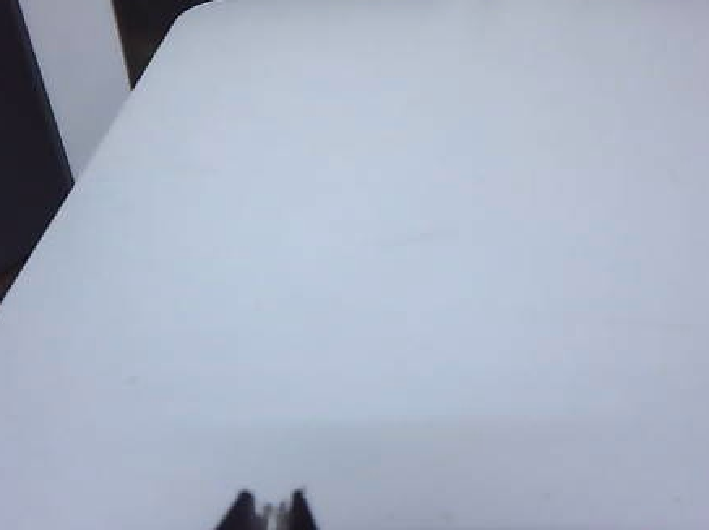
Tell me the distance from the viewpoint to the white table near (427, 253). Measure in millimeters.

282 mm

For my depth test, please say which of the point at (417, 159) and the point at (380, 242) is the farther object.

the point at (417, 159)

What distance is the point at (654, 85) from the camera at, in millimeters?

388 mm

